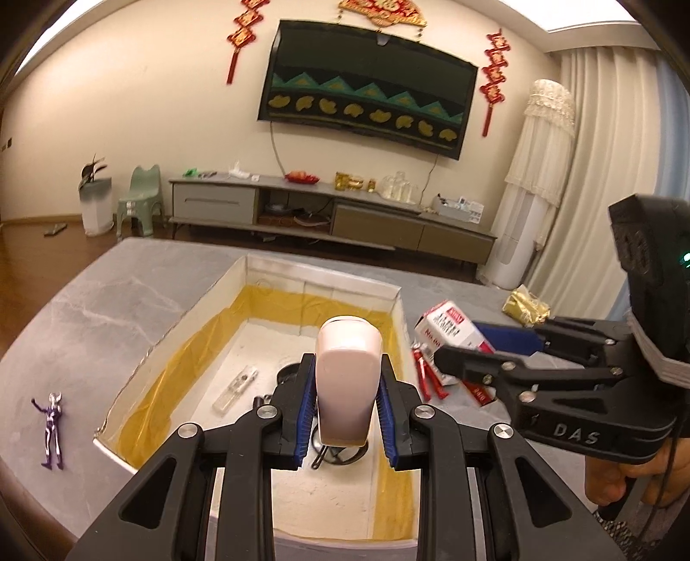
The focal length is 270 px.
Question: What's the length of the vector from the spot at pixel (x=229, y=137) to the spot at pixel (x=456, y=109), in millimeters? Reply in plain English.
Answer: Straight-line distance, the spot at pixel (x=229, y=137) to the spot at pixel (x=456, y=109): 1544 mm.

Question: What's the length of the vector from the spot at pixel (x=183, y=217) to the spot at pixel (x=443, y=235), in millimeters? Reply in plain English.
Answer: Straight-line distance, the spot at pixel (x=183, y=217) to the spot at pixel (x=443, y=235): 1698 mm.

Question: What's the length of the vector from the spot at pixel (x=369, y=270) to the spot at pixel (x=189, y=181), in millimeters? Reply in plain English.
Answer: Straight-line distance, the spot at pixel (x=369, y=270) to the spot at pixel (x=189, y=181): 1374 mm.

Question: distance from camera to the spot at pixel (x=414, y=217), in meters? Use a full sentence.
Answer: The camera sees the spot at pixel (x=414, y=217) at a depth of 1.547 m.

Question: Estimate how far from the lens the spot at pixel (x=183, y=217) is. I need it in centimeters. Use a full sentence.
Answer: The spot at pixel (x=183, y=217) lies at roughly 144.6 cm from the camera.

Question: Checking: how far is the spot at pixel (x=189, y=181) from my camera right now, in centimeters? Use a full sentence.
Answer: From where the picture was taken, the spot at pixel (x=189, y=181) is about 132.4 cm away.

